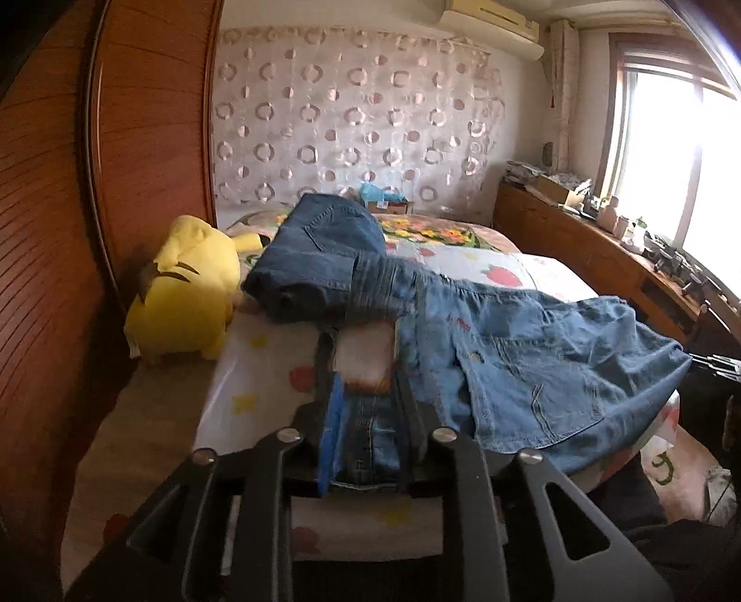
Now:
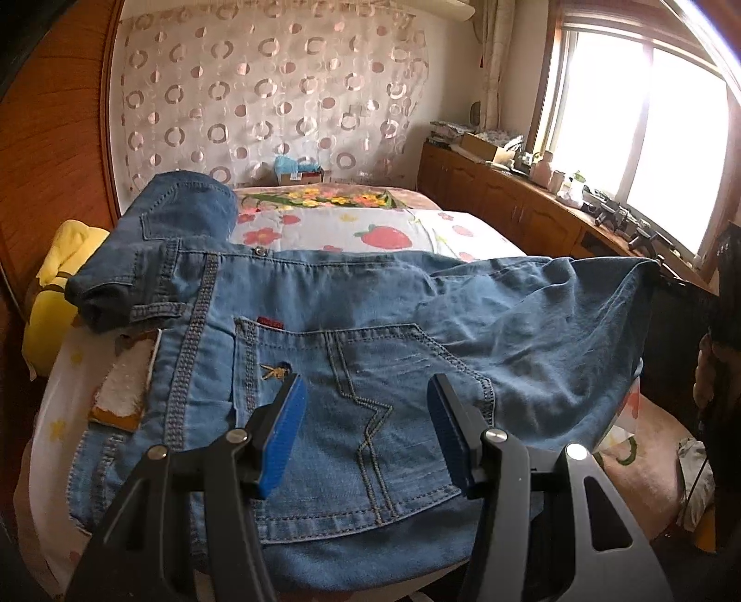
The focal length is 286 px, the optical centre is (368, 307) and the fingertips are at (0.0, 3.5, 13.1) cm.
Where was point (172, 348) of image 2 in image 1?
[409, 334]
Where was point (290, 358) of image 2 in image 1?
[479, 350]
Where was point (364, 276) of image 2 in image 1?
[510, 304]
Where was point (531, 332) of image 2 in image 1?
[611, 348]
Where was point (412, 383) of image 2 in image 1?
[550, 372]
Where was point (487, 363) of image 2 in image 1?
[586, 367]
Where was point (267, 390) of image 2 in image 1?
[475, 366]
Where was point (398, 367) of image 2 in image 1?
[541, 363]
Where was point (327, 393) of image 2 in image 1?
[506, 373]
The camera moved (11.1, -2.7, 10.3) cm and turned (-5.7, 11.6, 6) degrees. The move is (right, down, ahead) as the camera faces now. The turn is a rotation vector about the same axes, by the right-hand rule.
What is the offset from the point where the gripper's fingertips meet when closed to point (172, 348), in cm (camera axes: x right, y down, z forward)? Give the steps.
Same point in image 1: (409, 334)
Lens distortion: too large to triangulate
Depth by eye ≈ 14.8 cm
Right of the camera ≈ -12.4 cm
Down from the camera ≈ 2.6 cm
Offset = (right, down, depth) - fingertips = (-12.4, 2.6, 14.8) - (0.0, 3.5, 13.1) = (-12.4, -0.9, 1.7) cm
Between the fingers? no
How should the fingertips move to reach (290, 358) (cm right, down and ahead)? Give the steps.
Same point in image 1: (479, 350)
Lens distortion: too large to triangulate
Depth by eye ≈ 18.9 cm
Right of the camera ≈ -5.4 cm
Down from the camera ≈ 3.5 cm
Offset = (right, down, depth) - fingertips = (-5.4, 3.5, 18.9) - (0.0, 3.5, 13.1) = (-5.4, 0.0, 5.8) cm
Between the fingers? no
